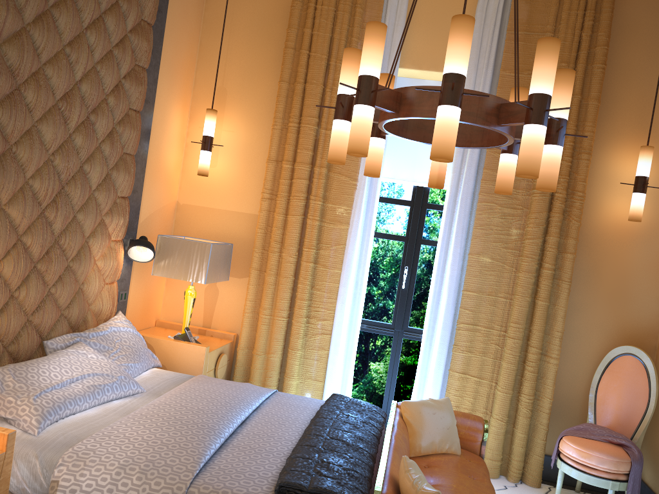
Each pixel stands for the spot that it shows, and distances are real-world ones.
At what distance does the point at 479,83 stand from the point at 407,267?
5.06 ft

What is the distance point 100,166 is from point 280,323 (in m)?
1.77

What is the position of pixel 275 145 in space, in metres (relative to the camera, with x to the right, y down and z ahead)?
(-0.42, -0.89, 4.49)

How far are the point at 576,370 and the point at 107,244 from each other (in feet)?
11.5

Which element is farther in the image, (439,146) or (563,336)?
(563,336)

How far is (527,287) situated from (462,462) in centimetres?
144

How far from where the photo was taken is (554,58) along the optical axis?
7.15 ft

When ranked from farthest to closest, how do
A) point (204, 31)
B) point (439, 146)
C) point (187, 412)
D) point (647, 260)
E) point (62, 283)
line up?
point (204, 31), point (647, 260), point (62, 283), point (187, 412), point (439, 146)

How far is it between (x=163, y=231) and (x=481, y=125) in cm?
309

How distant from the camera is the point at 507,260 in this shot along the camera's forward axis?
14.0 ft

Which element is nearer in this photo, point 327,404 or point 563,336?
point 327,404

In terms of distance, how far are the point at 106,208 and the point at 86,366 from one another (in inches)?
41.9

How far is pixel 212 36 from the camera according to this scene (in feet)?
15.6

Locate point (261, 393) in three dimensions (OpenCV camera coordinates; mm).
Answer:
(-420, 835, 3528)

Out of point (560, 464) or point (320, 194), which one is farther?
point (320, 194)

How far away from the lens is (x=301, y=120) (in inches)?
175

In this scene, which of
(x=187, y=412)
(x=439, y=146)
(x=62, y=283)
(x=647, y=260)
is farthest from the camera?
(x=647, y=260)

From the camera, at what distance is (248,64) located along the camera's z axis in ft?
15.5

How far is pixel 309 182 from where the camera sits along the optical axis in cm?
447

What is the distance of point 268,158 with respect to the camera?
4.48 m

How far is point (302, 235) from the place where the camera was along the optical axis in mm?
4522

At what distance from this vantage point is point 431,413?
346cm

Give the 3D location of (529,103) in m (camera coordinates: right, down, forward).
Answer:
(0.78, -0.60, 2.21)
